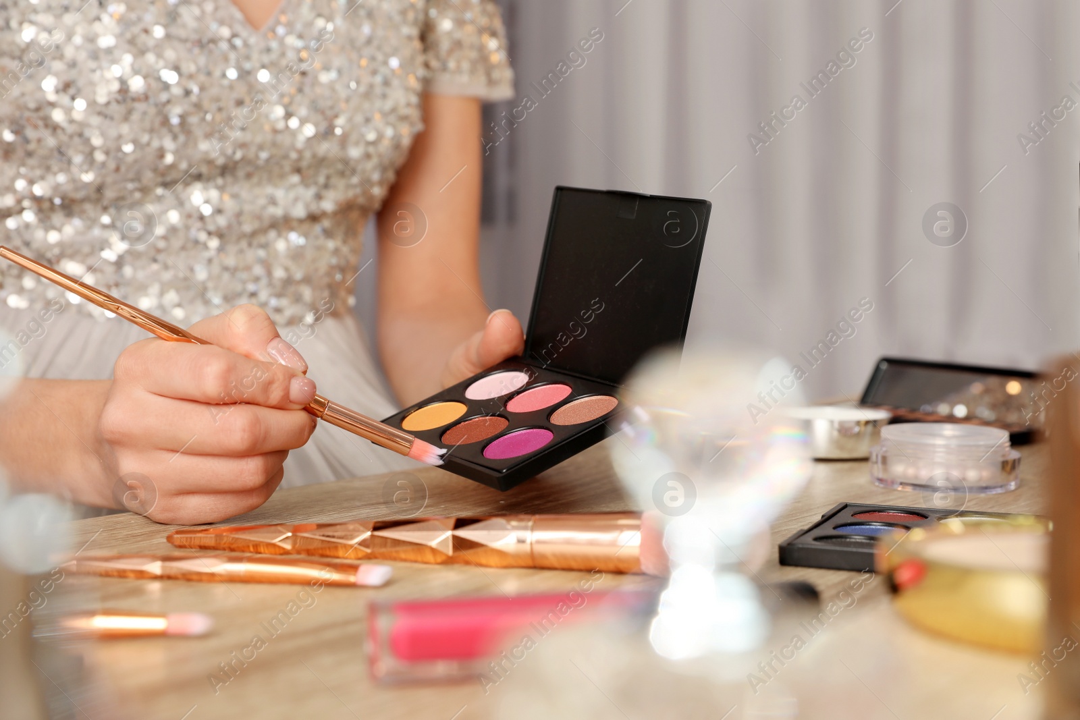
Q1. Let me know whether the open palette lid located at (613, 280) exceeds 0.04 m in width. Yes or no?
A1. yes

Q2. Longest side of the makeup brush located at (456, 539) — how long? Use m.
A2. roughly 0.166 m

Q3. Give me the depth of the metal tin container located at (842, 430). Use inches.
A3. roughly 24.3 in

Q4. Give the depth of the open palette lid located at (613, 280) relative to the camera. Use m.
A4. roughly 0.581 m

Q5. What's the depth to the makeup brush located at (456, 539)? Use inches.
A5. roughly 18.6 in

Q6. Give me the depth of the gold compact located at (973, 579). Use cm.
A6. roughly 40.7 cm

